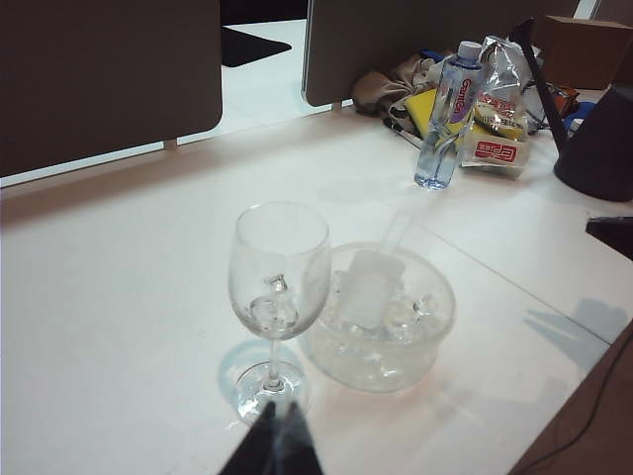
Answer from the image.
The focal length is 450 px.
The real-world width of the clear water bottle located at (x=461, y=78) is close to 2.4 in.
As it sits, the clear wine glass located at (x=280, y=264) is 7.7 in tall.
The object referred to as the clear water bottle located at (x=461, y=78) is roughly 9.3 in long.
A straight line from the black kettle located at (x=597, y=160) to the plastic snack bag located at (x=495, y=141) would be 7.1 in long.
